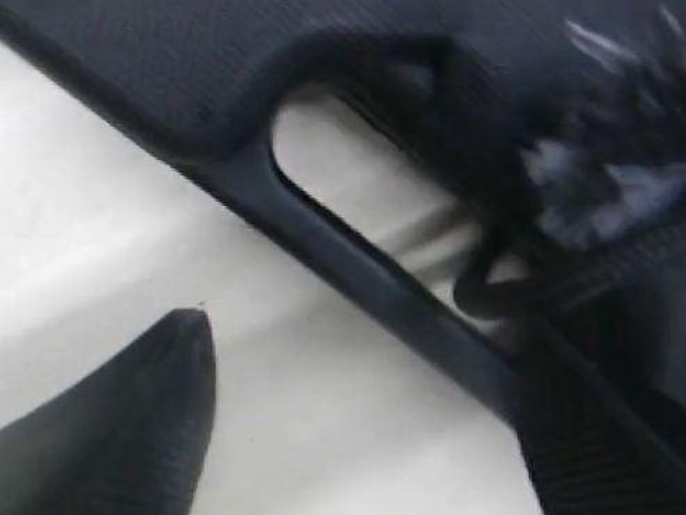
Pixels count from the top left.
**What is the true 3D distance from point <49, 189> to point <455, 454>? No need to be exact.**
About 6 inches

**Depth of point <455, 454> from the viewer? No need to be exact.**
About 9 inches

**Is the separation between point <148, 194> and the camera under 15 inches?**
Yes

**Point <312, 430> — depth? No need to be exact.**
About 8 inches

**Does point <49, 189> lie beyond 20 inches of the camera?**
No

